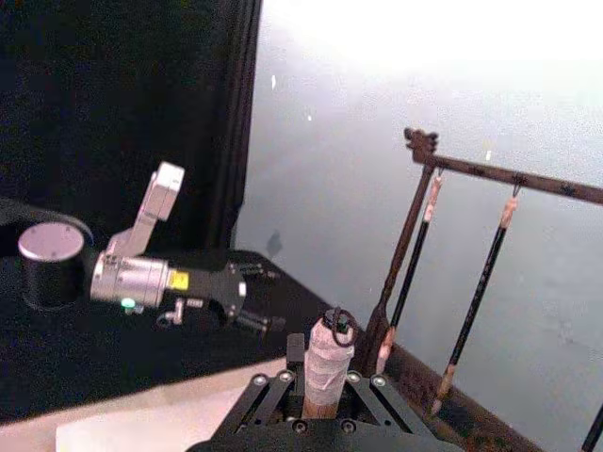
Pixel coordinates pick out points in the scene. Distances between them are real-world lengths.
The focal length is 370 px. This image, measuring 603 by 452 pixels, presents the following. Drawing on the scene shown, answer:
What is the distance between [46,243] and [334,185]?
54.5 centimetres

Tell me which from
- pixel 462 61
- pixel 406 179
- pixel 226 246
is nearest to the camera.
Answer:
pixel 462 61

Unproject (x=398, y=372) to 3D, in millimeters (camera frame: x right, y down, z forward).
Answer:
(122, 181, 458)

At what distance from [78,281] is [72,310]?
0.795ft

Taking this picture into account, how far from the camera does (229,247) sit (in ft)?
3.878

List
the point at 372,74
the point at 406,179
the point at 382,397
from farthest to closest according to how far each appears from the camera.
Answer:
1. the point at 372,74
2. the point at 406,179
3. the point at 382,397

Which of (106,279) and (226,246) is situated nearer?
(106,279)

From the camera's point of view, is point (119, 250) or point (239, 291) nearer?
point (119, 250)

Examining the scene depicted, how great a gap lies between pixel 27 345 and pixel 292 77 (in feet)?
2.488

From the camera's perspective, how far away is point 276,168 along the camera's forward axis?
971 millimetres

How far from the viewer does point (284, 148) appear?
0.947 m

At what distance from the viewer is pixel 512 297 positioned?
0.508m

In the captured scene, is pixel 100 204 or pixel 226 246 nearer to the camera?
pixel 100 204

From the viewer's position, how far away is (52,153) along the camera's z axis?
88.6cm

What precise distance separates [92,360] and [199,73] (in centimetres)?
78.1

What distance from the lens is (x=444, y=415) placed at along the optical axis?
1.333 feet

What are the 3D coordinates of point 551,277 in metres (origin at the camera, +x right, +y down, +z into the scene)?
(0.323, 0.065, 0.471)

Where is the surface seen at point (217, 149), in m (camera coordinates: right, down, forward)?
(-0.238, -0.223, 1.073)

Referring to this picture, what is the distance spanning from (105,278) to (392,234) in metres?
0.468

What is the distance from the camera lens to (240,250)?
1016mm

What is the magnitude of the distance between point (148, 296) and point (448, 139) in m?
0.489

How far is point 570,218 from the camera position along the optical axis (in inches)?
17.89

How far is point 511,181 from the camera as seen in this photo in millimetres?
354
